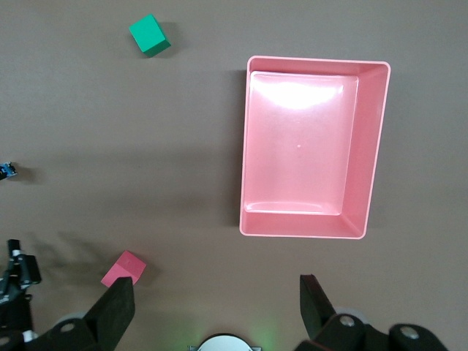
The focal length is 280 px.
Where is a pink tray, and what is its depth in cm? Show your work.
Location: (314, 111)
Edge pixels: (244, 145), (376, 151)
Size in pixels = √((376 − 244)² + (151 − 145)²) = 132 px
Actual size ≈ 25.4 cm
Depth = focal length × actual size / size in pixels = 280 × 25.4 / 132 = 53.9 cm
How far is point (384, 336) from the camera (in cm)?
10.2
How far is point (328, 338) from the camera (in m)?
0.093
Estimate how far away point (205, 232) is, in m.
0.645
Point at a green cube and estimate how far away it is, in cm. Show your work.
Location: (147, 32)
Edge pixels: (137, 43), (161, 29)
Size in pixels = √((161 − 137)² + (43 − 29)²) = 28 px
Actual size ≈ 5.1 cm
Depth = focal length × actual size / size in pixels = 280 × 5.1 / 28 = 51.0 cm
